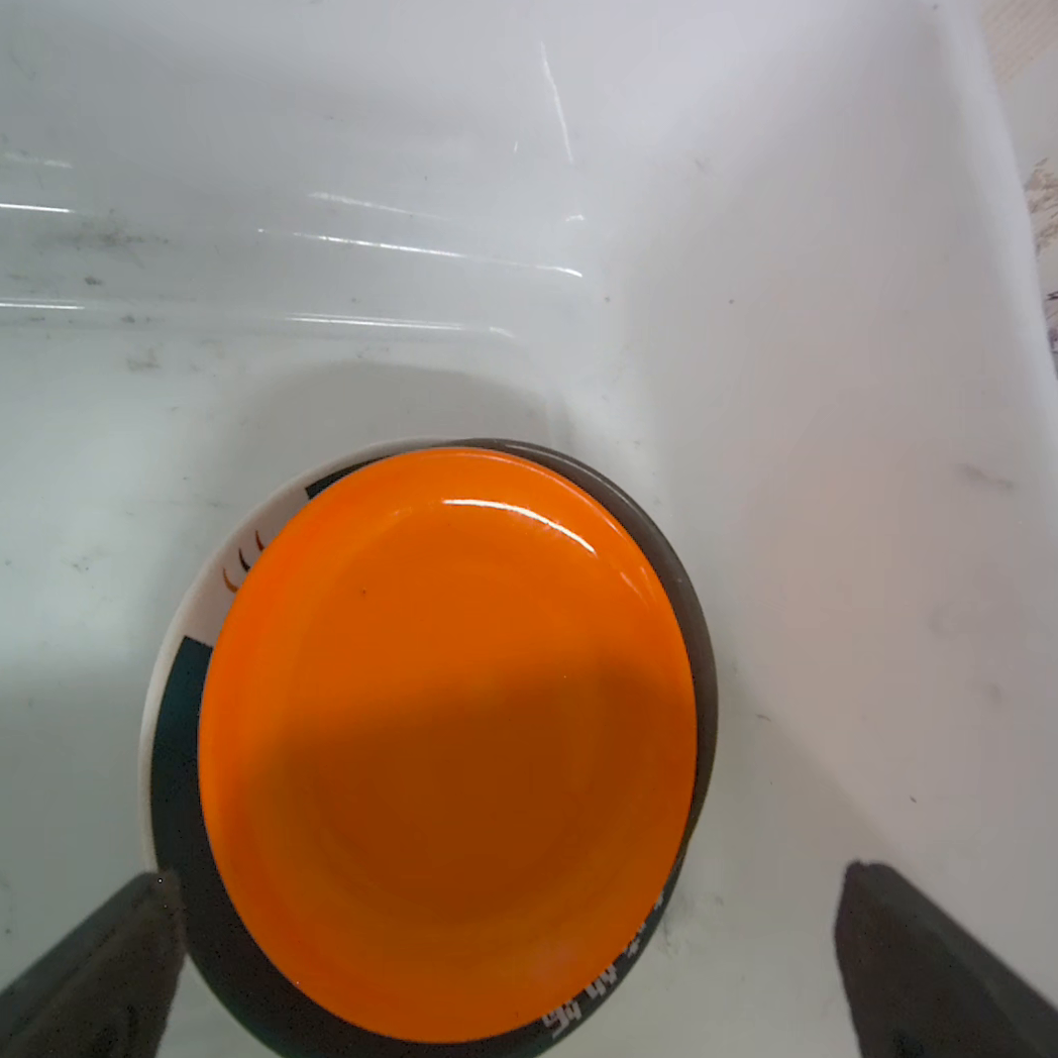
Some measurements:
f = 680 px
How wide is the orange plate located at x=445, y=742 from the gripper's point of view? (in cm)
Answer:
14.7
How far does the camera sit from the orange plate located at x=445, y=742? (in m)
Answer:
0.200
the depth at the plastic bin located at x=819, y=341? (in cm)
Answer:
20.2
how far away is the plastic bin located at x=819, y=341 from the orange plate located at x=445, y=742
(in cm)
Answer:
15.7
